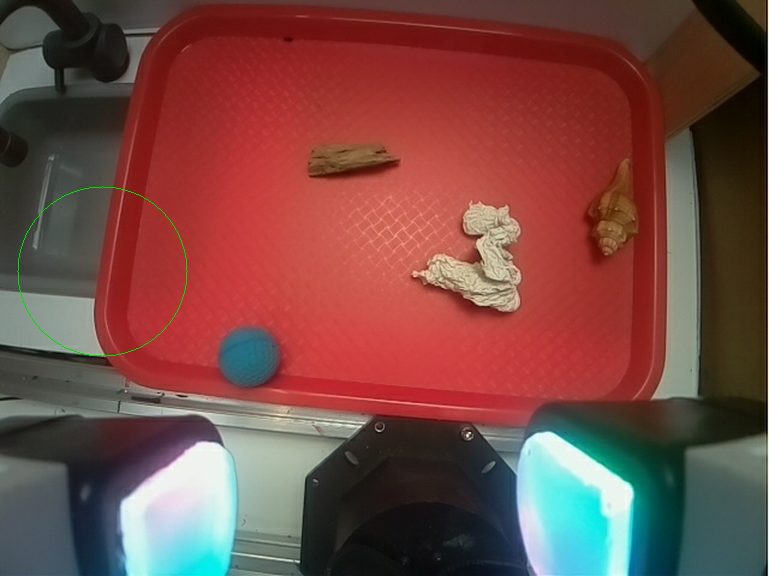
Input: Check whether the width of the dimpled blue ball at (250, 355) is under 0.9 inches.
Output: No.
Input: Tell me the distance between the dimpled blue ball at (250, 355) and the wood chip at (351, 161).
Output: About 6.1 inches.
